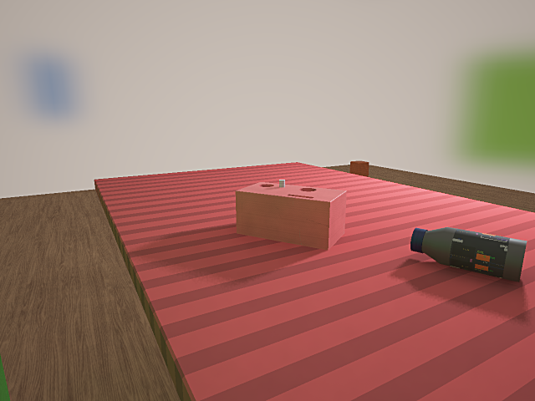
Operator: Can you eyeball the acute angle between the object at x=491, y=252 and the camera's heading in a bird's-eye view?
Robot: ~52 deg
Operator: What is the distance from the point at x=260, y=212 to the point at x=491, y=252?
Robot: ~28.4 cm
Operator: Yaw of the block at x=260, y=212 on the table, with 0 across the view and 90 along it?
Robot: ~28 deg
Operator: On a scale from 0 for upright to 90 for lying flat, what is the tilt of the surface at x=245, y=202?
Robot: ~0 deg
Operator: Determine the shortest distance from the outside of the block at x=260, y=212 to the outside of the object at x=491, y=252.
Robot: ~9.9 cm
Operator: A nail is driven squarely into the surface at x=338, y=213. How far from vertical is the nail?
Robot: ~90 deg
